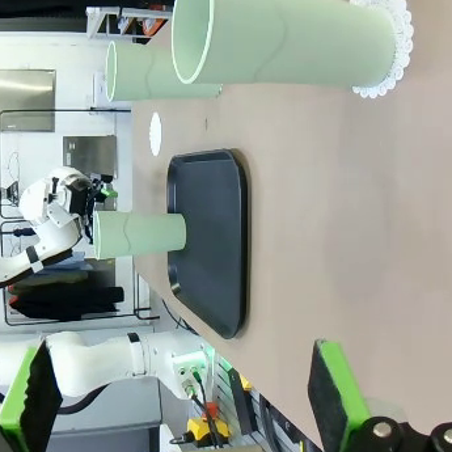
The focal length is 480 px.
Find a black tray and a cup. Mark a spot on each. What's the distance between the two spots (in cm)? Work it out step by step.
Black tray: at (206, 182), depth ≈ 73.0 cm
Cup: at (244, 26), depth ≈ 27.8 cm
Difference in the image plane ≈ 6.1 cm
Depth difference = 73.0 − 27.8 = 45.2 cm
Distance = √(difference in the image plane² + depth difference²) = √(6.1² + 45.2²) = 45.6 cm
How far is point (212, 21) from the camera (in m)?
0.271
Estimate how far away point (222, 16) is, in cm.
27.1
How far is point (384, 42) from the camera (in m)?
0.321
